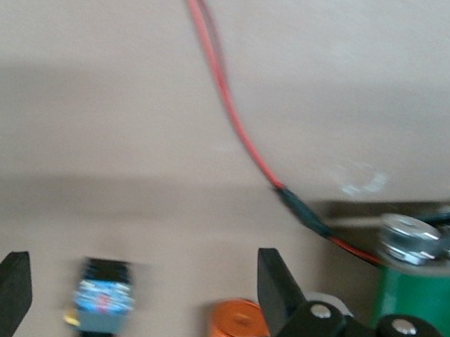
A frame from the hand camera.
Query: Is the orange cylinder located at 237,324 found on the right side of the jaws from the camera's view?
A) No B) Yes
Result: B
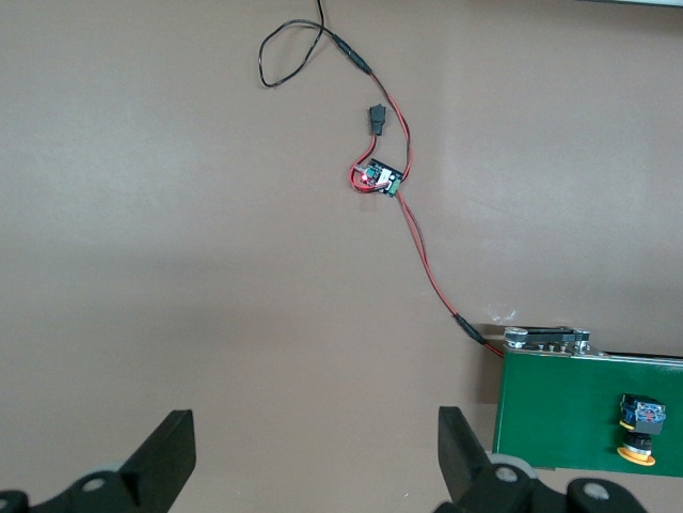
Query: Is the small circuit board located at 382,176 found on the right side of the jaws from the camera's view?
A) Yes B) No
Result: A
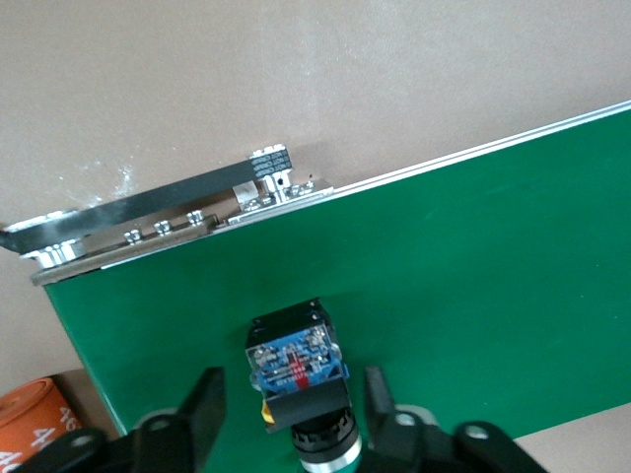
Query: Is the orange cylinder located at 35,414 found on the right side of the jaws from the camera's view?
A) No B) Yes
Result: A
